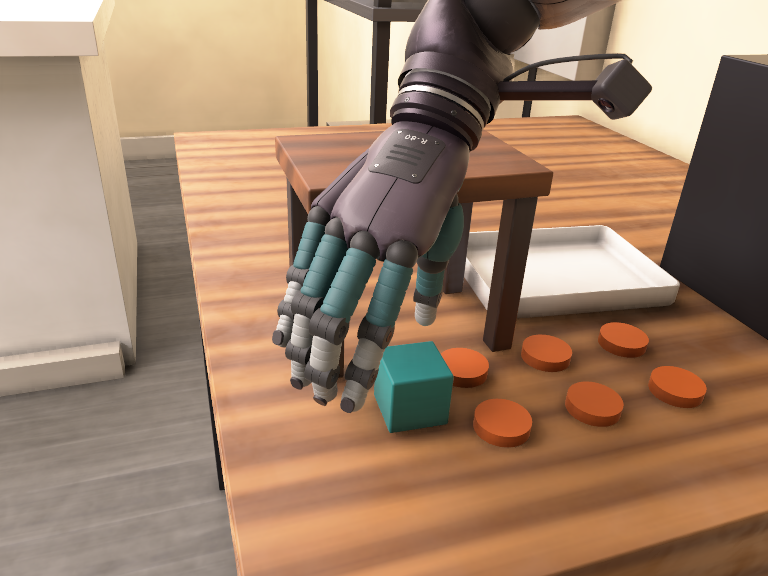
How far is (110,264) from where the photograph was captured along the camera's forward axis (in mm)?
1677

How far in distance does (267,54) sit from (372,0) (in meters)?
2.18

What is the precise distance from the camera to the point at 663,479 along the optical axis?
428 millimetres

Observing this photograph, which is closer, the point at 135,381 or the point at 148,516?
the point at 148,516

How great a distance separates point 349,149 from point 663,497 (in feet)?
1.11

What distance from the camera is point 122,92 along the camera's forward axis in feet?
10.72

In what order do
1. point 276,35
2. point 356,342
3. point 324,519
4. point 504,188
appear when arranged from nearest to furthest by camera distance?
point 324,519 < point 504,188 < point 356,342 < point 276,35

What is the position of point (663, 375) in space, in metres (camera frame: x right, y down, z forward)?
(0.230, 0.072, 0.516)

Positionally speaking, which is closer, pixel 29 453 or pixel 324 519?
pixel 324 519

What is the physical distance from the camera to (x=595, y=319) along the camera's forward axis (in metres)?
0.61

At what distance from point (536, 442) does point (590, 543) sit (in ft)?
0.29

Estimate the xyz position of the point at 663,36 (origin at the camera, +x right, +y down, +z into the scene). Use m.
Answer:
(0.482, -0.434, 1.081)

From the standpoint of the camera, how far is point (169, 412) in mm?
1671

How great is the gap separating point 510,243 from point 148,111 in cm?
328.9

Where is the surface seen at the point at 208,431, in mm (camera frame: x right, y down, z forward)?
(-452, 370, 1615)

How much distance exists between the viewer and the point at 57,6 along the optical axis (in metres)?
1.50

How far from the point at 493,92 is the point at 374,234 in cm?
12.3

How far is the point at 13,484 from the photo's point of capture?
4.714 ft

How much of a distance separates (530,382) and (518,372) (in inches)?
0.59

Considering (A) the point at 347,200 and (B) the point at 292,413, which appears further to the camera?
(B) the point at 292,413

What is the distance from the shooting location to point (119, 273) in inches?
67.25

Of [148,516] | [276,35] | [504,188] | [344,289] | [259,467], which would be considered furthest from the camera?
[276,35]

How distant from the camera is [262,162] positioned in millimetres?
969
